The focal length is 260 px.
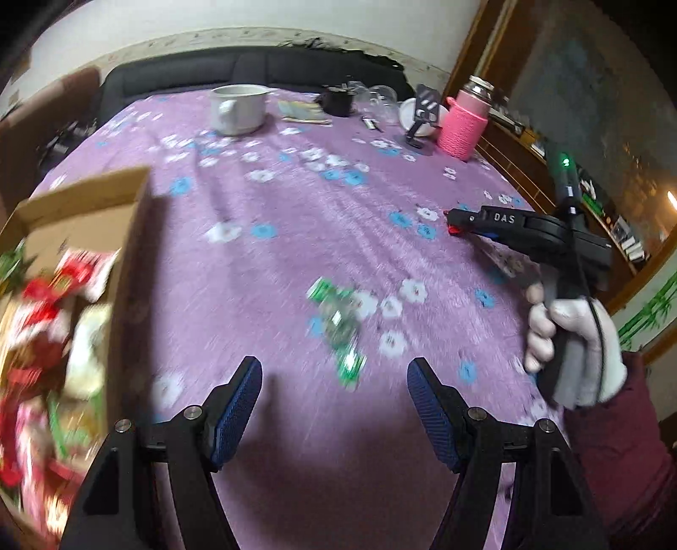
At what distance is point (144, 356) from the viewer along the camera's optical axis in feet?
0.40

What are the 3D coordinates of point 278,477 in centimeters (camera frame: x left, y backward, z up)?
(2.9, -10.5, -9.4)

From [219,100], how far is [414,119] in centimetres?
31.6

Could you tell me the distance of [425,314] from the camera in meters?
0.19

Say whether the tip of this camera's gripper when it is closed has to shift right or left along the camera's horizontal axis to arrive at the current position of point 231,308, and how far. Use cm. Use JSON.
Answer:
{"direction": "left", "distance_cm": 6.5}

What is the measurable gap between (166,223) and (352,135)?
321 mm

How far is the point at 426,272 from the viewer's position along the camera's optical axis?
215mm

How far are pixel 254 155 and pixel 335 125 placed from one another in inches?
7.94

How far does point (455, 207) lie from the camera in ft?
0.99

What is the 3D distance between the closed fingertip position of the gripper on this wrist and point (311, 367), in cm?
2.3

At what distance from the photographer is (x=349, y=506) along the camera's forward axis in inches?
4.01

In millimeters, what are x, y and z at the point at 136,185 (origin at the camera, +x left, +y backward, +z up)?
(181, -172, 97)

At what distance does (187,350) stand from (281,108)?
17.31 inches

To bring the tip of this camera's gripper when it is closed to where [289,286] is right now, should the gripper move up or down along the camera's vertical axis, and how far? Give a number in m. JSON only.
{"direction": "up", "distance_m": 0.038}

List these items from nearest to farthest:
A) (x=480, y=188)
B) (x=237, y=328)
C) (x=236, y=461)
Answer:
(x=236, y=461), (x=237, y=328), (x=480, y=188)

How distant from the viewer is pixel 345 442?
12.4cm

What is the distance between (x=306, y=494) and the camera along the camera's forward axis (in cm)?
10.3

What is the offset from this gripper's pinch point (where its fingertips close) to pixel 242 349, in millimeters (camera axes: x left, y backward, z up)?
(53, -11, 1)

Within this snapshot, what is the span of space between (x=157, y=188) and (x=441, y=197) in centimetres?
33.6

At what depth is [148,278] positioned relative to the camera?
149 mm

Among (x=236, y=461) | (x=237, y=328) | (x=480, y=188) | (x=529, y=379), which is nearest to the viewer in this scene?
(x=236, y=461)

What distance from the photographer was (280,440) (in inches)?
4.62

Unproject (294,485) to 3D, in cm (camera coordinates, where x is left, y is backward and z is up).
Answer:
(2.1, -10.4, -9.8)

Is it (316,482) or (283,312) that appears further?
(283,312)

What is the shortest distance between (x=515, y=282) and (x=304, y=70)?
1.39 m

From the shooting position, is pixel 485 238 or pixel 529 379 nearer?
pixel 529 379
